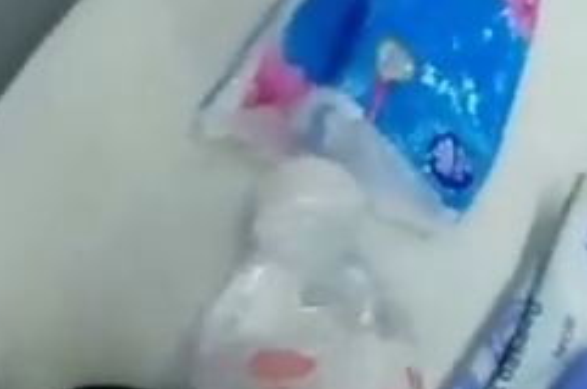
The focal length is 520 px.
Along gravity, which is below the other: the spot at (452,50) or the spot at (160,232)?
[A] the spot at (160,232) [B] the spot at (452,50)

A

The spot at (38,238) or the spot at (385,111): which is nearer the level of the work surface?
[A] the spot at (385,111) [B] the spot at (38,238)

B

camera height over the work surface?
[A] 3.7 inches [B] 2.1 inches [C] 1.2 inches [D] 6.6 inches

D

